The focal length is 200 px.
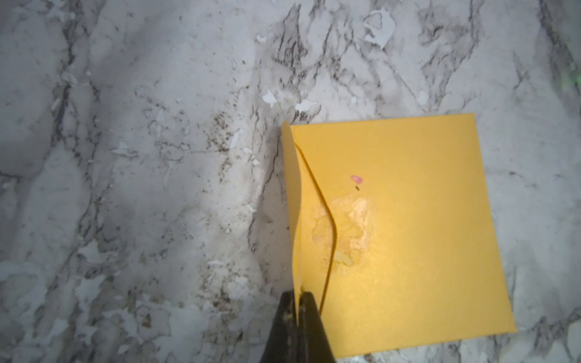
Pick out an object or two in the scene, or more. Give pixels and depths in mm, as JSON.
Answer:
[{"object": "marble table", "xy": [125, 157], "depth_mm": 101}]

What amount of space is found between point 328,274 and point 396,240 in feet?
0.128

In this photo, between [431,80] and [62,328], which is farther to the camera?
[431,80]

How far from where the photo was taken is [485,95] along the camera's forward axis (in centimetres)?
12.7

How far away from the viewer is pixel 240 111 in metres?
0.110

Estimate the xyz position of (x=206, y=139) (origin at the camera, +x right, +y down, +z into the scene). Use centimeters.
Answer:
(-4.5, -2.2, 10.6)

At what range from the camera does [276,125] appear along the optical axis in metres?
0.111

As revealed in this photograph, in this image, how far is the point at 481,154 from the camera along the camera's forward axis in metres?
0.121

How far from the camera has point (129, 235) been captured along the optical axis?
96 mm

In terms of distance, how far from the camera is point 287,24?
0.120m

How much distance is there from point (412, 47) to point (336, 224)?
11.4cm

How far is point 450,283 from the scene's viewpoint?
0.341 feet

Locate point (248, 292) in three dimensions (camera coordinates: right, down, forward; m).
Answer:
(-0.021, 0.048, 0.097)

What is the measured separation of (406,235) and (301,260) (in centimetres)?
5.6

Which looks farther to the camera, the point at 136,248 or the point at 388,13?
the point at 388,13

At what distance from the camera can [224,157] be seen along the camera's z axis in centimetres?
10.6
